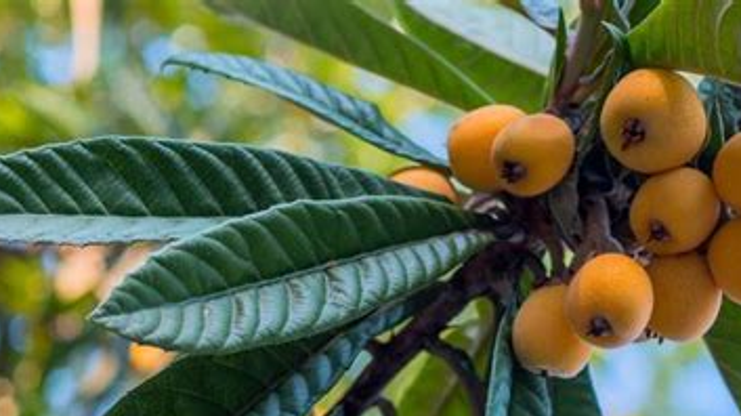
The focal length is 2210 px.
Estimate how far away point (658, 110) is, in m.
0.73
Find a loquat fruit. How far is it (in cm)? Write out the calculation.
Location: (653, 120)
Edges: (601, 122), (706, 118)
Size in the image = sqrt((706 - 601)**2 + (122 - 118)**2) = 105 px
Actual size ~ 3.5 cm
Distance = focal length * actual size / size in the image = 2210 * 3.5 / 105 = 73.7 cm
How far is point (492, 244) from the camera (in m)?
0.81
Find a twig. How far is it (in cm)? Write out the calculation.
Location: (433, 320)
Edges: (347, 404), (519, 244)
Size in the image = sqrt((519 - 347)**2 + (404 - 244)**2) = 235 px
Actual size ~ 8.8 cm
Distance = focal length * actual size / size in the image = 2210 * 8.8 / 235 = 82.8 cm
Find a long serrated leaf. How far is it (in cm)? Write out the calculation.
Location: (290, 274)
Edges: (97, 320), (483, 232)
Size in the image = sqrt((483 - 97)**2 + (320 - 232)**2) = 396 px
Actual size ~ 12.8 cm
Distance = focal length * actual size / size in the image = 2210 * 12.8 / 396 = 71.4 cm
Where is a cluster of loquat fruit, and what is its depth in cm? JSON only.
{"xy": [660, 217], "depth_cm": 73.7}
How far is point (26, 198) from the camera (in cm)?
72.8
